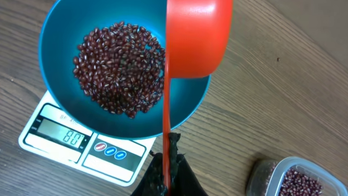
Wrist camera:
the orange scoop near 198,36 distance from lens: 3.6 inches
sensor-to-pixel 51,109 distance: 8.8 inches
the tub near 264,170/the blue bowl near 53,63 closer to camera: the blue bowl
3D dist the beans near 120,67 to the orange scoop near 198,36: 6.1 inches
measured depth of pixel 259,25: 14.4 inches
